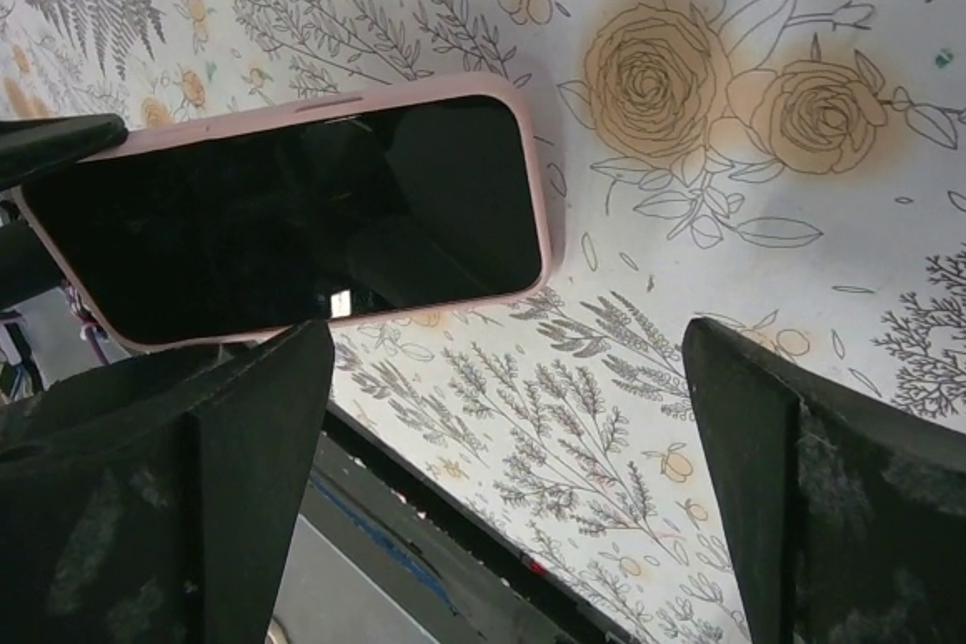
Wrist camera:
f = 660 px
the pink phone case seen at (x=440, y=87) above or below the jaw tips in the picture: above
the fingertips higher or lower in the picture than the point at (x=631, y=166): lower
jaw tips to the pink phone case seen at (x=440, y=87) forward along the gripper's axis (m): 0.063
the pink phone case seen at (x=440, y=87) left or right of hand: left
